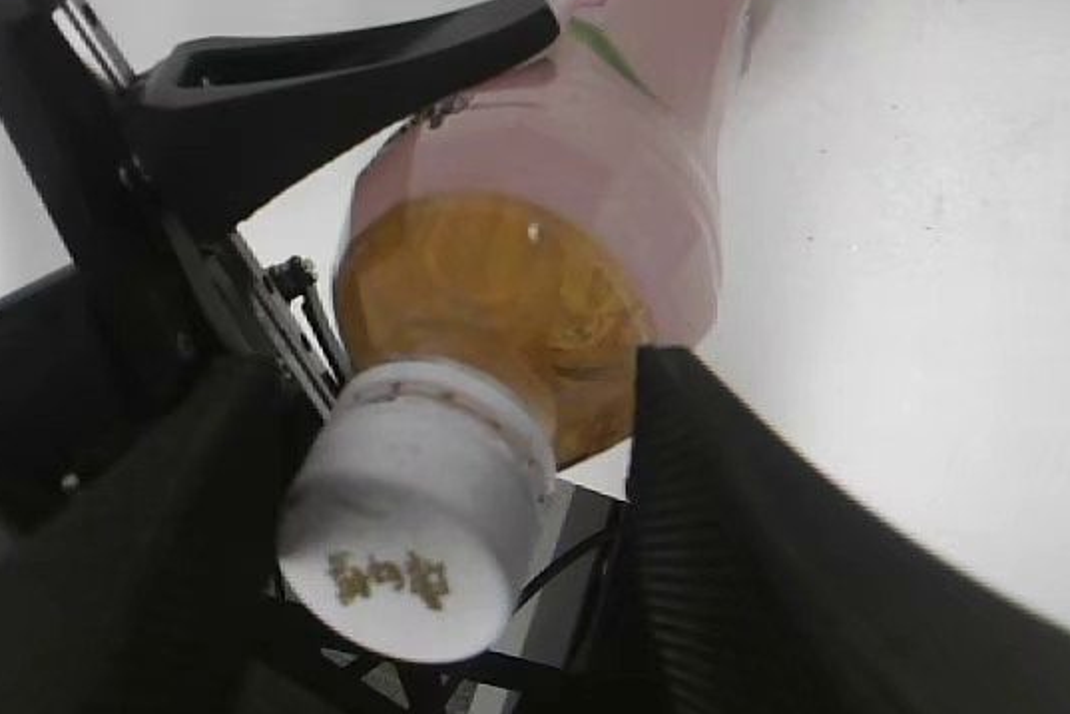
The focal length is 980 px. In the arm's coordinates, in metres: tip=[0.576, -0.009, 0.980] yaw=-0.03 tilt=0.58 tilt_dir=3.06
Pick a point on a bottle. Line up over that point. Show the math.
Bottle: pixel (604, 176)
Spot straight below the gripper: (459, 424)
Gap right in the image ≈ -0.001 m
Gap up in the image ≈ 0.020 m
Image right, in the arm's axes = (cos(yaw), sin(yaw)) = (cos(-0.03), sin(-0.03)) = (1.000, -0.030)
Image up, in the arm's axes = (-sin(yaw), cos(yaw)) = (0.030, 1.000)
Move = gap right × image right + gap up × image up = -0.001 × (1.000, -0.030) + 0.020 × (0.030, 1.000) = (0.000, 0.020) m
Target = tip + move = (0.576, -0.009) + (0.000, 0.020) = (0.576, 0.011) m
Length of the move = √(0.000² + 0.020²) = 0.02000 m
Lined up already (within 0.02 m)? 0.02000 ≥ 0.02, so no
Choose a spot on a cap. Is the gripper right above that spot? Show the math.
Cap: pixel (415, 505)
Spot straight below the gripper: (459, 424)
Gap right in the image ≈ 0.005 m (as if seen from straight overhead; perspective puts the point's pixel left of the landing spot)
Gap up in the image ≈ 0.000 m
Image right, in the arm's axes = (cos(yaw), sin(yaw)) = (cos(-0.03), sin(-0.03)) = (1.000, -0.030)
Image up, in the arm's axes = (-sin(yaw), cos(yaw)) = (0.030, 1.000)
Move = gap right × image right + gap up × image up = 0.005 × (1.000, -0.030) + 0.000 × (0.030, 1.000) = (0.005, 0.000) m
Target = tip + move = (0.576, -0.009) + (0.005, 0.000) = (0.581, -0.009) m
Length of the move = √(0.005² + 0.000²) = 0.005 m
Lined up (within 0.02 m)? 0.005 < 0.02, so yes
